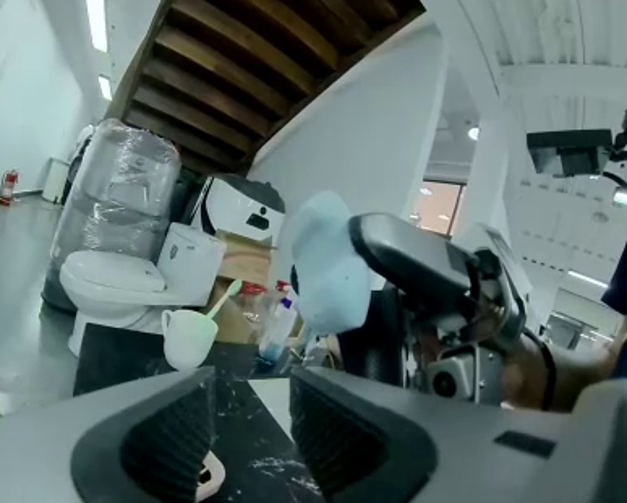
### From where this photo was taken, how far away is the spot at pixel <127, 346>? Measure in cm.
30.9

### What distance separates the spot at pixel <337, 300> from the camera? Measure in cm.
12.1

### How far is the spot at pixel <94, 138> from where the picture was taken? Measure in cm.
87.5

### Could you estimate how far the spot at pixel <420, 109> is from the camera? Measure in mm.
1284

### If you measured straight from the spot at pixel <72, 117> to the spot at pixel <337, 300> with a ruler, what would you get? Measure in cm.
550.7

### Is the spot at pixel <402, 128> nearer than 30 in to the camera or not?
No.

